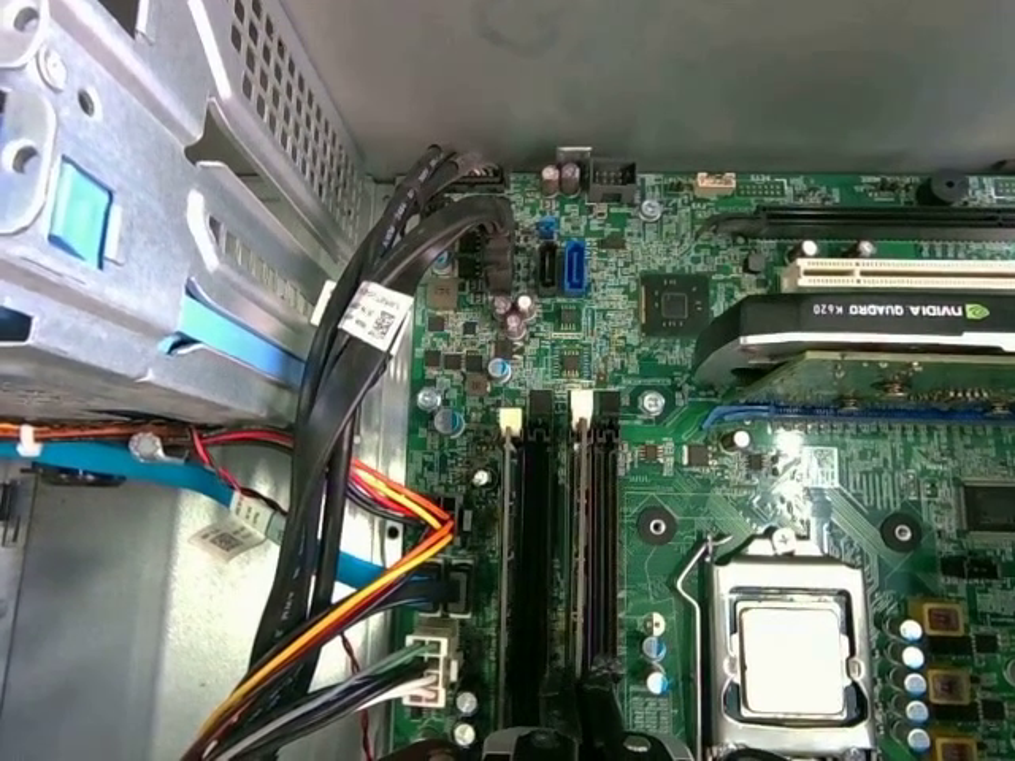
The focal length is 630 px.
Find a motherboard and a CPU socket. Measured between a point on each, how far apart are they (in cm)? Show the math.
Motherboard: at (714, 444), depth ≈ 19.9 cm
CPU socket: at (790, 682), depth ≈ 18.2 cm
Offset across the image ≈ 7.0 cm
Depth offset = 19.9 - 18.2 = 1.7 cm
Distance = sqrt(offset across the image^2 + depth offset^2) = sqrt(7.0^2 + 1.7^2) = 7.2 cm
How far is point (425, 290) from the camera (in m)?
0.209
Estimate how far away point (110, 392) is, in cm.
10.0
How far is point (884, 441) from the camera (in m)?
0.198
